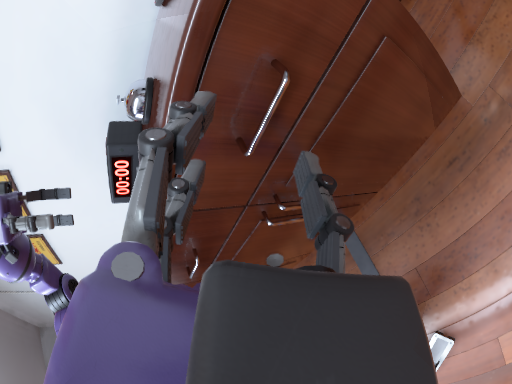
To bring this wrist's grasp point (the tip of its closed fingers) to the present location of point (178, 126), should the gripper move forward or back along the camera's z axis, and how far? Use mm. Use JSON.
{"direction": "back", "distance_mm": 58}

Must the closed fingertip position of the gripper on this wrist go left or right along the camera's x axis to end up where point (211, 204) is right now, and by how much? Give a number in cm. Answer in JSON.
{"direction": "left", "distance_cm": 8.1}

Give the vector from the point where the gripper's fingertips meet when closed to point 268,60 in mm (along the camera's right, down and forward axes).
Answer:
(16, -132, 83)

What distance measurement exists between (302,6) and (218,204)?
352 mm

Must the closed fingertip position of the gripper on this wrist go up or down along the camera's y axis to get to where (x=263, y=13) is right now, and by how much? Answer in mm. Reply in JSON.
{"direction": "up", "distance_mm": 163}

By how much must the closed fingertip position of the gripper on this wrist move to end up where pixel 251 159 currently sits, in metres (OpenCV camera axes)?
(-0.005, -0.034, 0.215)

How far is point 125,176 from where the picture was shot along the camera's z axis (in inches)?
20.55

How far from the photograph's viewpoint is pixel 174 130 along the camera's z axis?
0.308 feet

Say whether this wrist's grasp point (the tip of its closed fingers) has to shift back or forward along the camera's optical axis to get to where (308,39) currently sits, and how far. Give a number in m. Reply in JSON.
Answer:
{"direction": "forward", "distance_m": 0.074}

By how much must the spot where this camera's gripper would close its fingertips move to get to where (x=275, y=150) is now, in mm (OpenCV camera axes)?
(34, -50, 219)

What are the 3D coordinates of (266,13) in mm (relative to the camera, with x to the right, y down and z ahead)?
(11, -181, 188)

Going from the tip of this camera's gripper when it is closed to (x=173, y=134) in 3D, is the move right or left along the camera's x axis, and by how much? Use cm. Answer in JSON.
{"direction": "left", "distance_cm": 3.4}

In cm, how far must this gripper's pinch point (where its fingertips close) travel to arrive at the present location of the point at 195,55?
13.3

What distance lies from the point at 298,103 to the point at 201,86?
0.141 meters

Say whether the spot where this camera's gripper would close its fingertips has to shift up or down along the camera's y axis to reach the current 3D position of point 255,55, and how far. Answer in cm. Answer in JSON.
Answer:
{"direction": "up", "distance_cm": 13.3}

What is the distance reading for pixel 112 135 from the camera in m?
0.454

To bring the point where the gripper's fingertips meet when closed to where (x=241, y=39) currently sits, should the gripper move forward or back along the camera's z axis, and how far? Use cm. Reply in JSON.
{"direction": "forward", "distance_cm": 5.1}

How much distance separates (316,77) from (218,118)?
142mm

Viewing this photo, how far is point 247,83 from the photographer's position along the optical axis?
253 millimetres

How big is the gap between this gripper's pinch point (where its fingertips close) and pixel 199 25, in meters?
0.143
